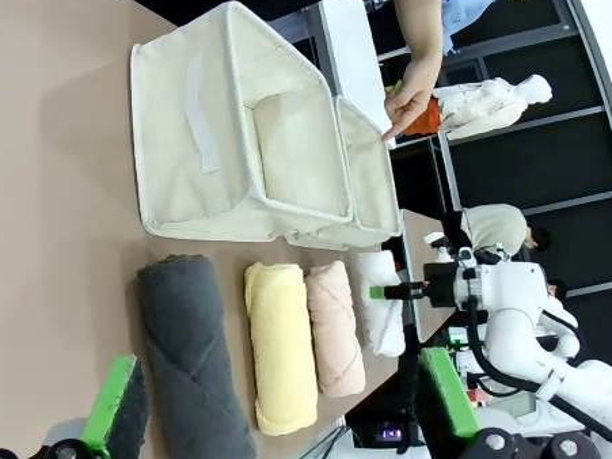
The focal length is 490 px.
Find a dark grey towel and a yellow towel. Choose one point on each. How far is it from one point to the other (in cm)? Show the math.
Dark grey towel: at (208, 433), depth ≈ 40.8 cm
Yellow towel: at (285, 406), depth ≈ 56.6 cm
Gap across the image ≈ 7.9 cm
Depth gap = 56.6 − 40.8 = 15.8 cm
Distance = √(gap across the image² + depth gap²) = √(7.9² + 15.8²) = 17.7 cm
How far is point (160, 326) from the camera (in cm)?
42.5
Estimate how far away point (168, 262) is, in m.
0.434
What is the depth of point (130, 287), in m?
0.452
